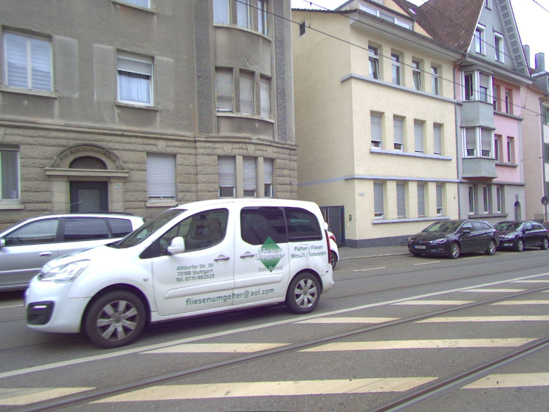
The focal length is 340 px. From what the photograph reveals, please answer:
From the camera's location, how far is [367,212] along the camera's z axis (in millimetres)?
16469

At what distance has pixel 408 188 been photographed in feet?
59.8

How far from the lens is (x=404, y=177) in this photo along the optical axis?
58.7ft

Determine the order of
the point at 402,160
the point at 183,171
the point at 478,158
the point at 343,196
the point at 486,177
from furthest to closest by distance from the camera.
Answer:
the point at 486,177, the point at 478,158, the point at 402,160, the point at 343,196, the point at 183,171

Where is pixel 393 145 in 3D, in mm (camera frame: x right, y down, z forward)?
(6635, -3242, 19221)

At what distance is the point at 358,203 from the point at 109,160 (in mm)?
10841

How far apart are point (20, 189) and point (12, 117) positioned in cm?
193

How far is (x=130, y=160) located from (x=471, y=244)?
13.7 m

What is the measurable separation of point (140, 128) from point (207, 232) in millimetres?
8095

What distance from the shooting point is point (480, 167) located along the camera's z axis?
21.2 m

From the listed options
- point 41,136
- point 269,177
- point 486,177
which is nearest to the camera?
point 41,136

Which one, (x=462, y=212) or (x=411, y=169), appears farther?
(x=462, y=212)

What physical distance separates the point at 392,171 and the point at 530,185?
17.1 metres

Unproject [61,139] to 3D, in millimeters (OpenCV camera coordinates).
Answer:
(-6424, -1934, 10005)

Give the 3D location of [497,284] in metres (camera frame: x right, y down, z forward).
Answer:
(4.92, 1.68, 7.63)

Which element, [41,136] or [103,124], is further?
[103,124]

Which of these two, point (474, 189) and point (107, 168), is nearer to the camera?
point (107, 168)

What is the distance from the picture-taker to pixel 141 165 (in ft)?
37.0

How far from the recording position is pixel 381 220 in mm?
16906

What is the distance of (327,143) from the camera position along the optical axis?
56.8 ft

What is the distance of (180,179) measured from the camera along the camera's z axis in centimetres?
1200

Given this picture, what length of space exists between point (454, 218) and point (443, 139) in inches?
178

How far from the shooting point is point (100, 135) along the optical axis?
10.6 meters
